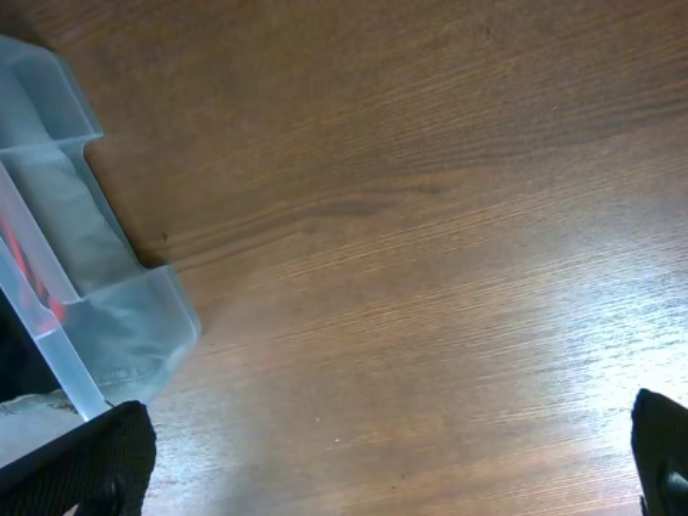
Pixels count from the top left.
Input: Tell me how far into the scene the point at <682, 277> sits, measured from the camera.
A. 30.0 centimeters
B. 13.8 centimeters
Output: A
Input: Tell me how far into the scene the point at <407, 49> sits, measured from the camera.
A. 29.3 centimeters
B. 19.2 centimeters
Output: A
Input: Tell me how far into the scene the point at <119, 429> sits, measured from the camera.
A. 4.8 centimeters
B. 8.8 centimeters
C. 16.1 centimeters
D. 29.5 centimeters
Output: B
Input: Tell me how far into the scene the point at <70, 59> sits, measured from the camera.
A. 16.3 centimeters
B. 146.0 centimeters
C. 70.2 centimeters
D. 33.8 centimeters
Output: D
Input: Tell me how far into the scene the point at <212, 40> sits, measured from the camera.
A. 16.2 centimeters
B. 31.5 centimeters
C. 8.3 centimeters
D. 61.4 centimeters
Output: B
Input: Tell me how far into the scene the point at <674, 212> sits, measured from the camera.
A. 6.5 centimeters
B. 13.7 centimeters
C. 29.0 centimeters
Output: C
